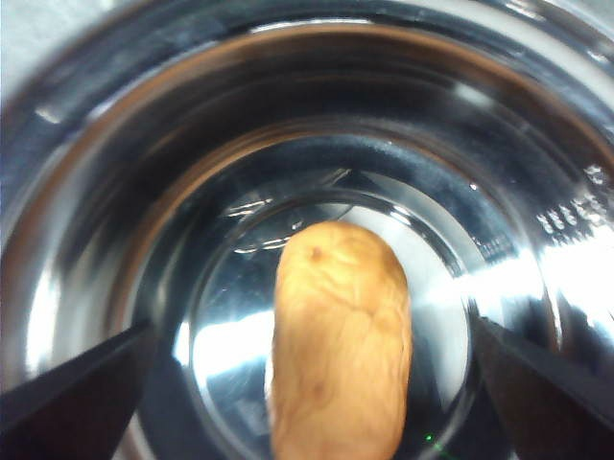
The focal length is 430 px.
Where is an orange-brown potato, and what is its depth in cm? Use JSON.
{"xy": [340, 344], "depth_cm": 13.8}
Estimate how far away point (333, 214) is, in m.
0.215
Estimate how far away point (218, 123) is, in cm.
16.2
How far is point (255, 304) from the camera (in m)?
0.205
